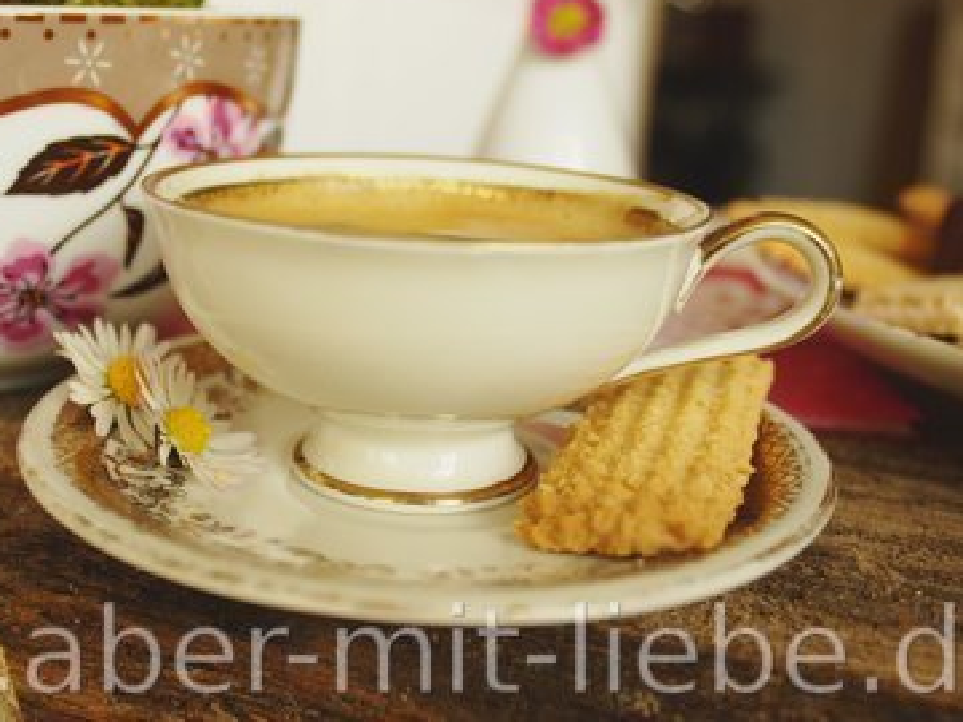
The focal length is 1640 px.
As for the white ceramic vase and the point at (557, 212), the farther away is the white ceramic vase.
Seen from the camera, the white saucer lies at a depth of 285 millimeters.
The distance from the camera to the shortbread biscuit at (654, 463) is 290 millimeters.
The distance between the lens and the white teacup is 273 millimeters.
